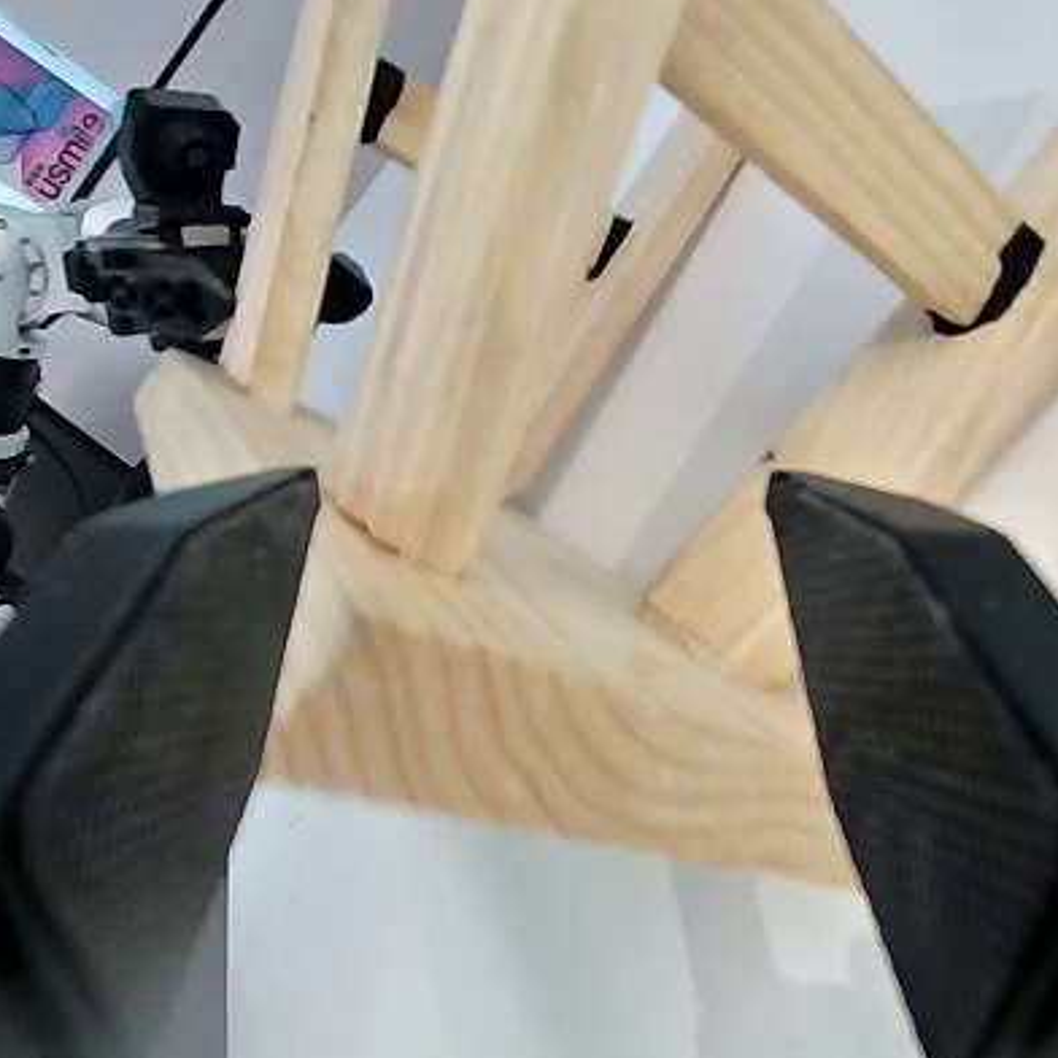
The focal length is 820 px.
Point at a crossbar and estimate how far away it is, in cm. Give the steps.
Pixel: (832, 106)
Endpoints: (780, 184), (890, 73)
Size in pixels = sqrt((890 - 780)^2 + (184 - 73)^2) = 156 px
Physical size: about 2.9 cm
Depth = focal length * physical size / size in pixels = 820 * 2.9 / 156 = 15.2 cm
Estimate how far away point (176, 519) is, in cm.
7.5
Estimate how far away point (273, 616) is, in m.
0.092
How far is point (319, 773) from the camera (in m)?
0.112
